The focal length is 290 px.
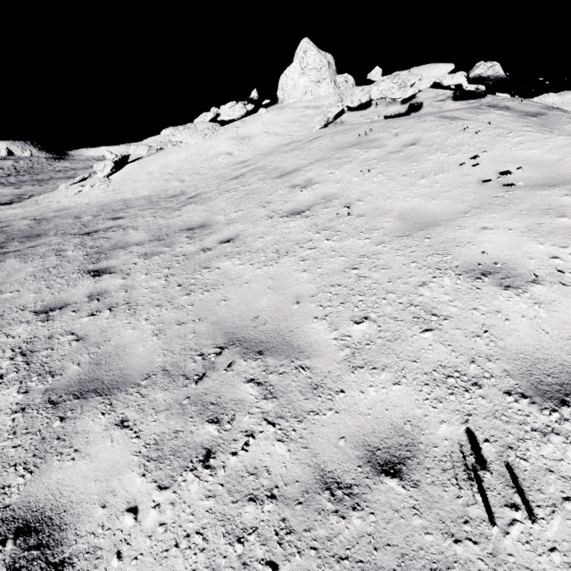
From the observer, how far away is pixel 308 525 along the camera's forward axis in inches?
65.9

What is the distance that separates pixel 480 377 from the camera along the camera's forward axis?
7.29ft

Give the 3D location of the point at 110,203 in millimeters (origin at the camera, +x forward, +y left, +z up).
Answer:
(10703, 6572, 3060)

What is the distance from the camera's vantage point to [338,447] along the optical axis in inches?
79.0

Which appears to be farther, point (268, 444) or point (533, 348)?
point (533, 348)

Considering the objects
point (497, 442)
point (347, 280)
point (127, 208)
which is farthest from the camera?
point (127, 208)

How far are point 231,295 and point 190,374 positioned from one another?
3.98ft

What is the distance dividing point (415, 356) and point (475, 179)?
11.4 ft

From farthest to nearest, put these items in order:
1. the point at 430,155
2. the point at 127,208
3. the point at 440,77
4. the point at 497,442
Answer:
1. the point at 440,77
2. the point at 127,208
3. the point at 430,155
4. the point at 497,442

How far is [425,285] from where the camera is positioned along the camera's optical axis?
287cm

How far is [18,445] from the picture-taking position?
232 cm

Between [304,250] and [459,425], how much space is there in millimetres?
2707

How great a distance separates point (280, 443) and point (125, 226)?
731 cm

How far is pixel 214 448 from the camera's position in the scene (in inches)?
82.0

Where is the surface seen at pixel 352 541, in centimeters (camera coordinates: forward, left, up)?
(160, -38, -143)

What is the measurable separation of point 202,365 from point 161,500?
109 centimetres

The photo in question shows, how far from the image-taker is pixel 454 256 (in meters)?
3.08

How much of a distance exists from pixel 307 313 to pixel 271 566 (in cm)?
192

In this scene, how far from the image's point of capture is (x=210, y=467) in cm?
198

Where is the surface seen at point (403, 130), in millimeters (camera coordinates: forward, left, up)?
(6539, -2708, 3545)

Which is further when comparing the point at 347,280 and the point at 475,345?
the point at 347,280

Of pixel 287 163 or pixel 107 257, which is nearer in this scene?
pixel 107 257

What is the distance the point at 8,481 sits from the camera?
2084 millimetres
